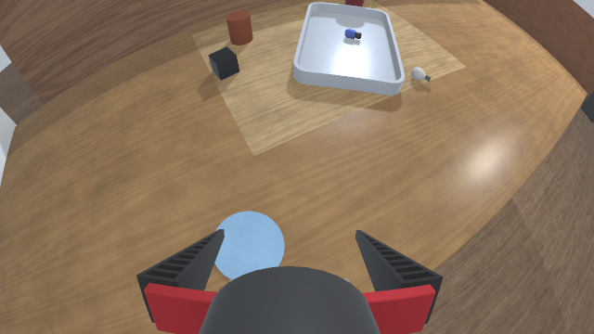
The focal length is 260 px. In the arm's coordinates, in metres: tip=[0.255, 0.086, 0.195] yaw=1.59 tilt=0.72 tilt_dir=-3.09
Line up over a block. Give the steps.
Block: pixel (224, 63)
Going straight down, the gripper lands at: (293, 270)
Error right in the image ≈ -0.126 m
Error up in the image ≈ 0.340 m
Image right, in the arm's axes = (cos(yaw), sin(yaw)) = (cos(1.59), sin(1.59)) = (-0.019, 1.000)
Image up, in the arm's axes = (-sin(yaw), cos(yaw)) = (-1.000, -0.019)
Move = error right * image right + error up * image up = -0.126 * (-0.019, 1.000) + 0.340 * (-1.000, -0.019) = (-0.338, -0.132) m
Target = tip + move = (0.255, 0.086) + (-0.338, -0.132) = (-0.083, -0.046) m
Length of the move = sqrt((-0.338)^2 + (-0.132)^2) = 0.363 m
Lined up before the move (within 0.02 m)? 0.363 >= 0.02, so no
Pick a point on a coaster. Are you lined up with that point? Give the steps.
Coaster: pixel (249, 244)
Going straight down, the gripper lands at: (293, 270)
Error right in the image ≈ -0.054 m
Error up in the image ≈ 0.030 m
Image right, in the arm's axes = (cos(yaw), sin(yaw)) = (cos(1.59), sin(1.59)) = (-0.019, 1.000)
Image up, in the arm's axes = (-sin(yaw), cos(yaw)) = (-1.000, -0.019)
Move = error right * image right + error up * image up = -0.054 * (-0.019, 1.000) + 0.030 * (-1.000, -0.019) = (-0.029, -0.055) m
Target = tip + move = (0.255, 0.086) + (-0.029, -0.055) = (0.226, 0.031) m
Length of the move = sqrt((-0.029)^2 + (-0.055)^2) = 0.062 m
Lined up (within 0.02 m)? 0.062 >= 0.02, so no
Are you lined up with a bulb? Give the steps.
Bulb: pixel (419, 74)
Going straight down, the gripper lands at: (293, 270)
Error right in the image ≈ 0.244 m
Error up in the image ≈ 0.334 m
Image right, in the arm's axes = (cos(yaw), sin(yaw)) = (cos(1.59), sin(1.59)) = (-0.019, 1.000)
Image up, in the arm's axes = (-sin(yaw), cos(yaw)) = (-1.000, -0.019)
Move = error right * image right + error up * image up = 0.244 * (-0.019, 1.000) + 0.334 * (-1.000, -0.019) = (-0.339, 0.238) m
Target = tip + move = (0.255, 0.086) + (-0.339, 0.238) = (-0.084, 0.324) m
Length of the move = sqrt((-0.339)^2 + 0.238^2) = 0.414 m
Lined up (within 0.02 m)? 0.414 >= 0.02, so no
